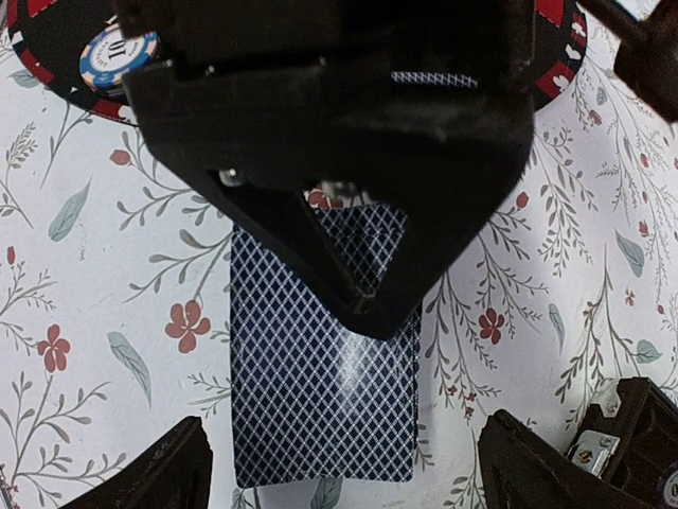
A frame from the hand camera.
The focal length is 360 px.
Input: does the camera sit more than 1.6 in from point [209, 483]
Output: yes
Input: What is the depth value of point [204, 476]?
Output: about 89 mm
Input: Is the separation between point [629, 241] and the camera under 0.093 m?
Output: no
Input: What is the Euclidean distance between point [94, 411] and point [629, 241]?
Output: about 284 mm
